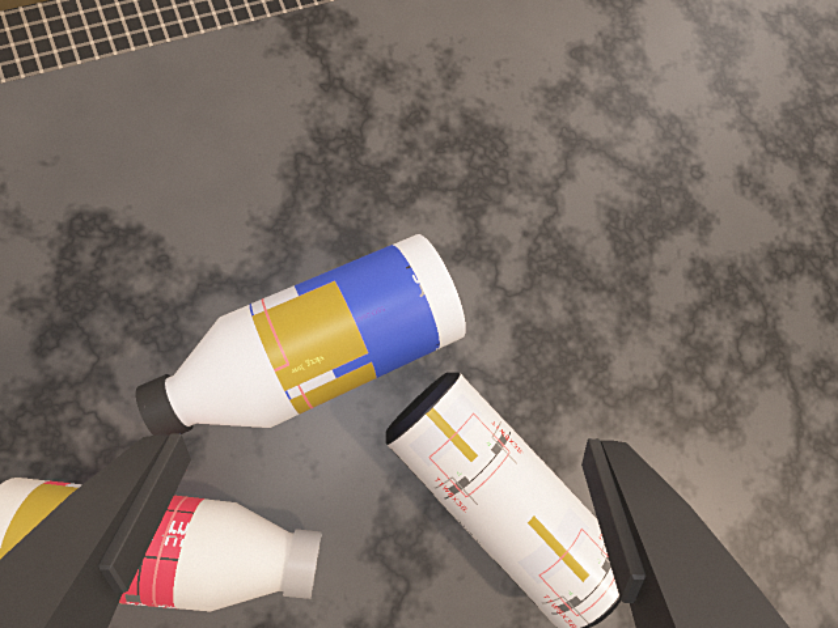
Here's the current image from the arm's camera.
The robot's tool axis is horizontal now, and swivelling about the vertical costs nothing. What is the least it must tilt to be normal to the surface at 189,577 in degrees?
80
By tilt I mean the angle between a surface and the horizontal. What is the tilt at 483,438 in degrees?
20
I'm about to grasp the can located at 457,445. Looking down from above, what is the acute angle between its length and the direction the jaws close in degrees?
46
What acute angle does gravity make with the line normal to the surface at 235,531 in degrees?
47
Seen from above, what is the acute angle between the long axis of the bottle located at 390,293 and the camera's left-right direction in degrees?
25
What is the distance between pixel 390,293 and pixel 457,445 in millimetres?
79
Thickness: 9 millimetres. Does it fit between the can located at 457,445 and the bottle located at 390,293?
yes
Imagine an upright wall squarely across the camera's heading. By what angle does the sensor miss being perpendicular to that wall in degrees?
12
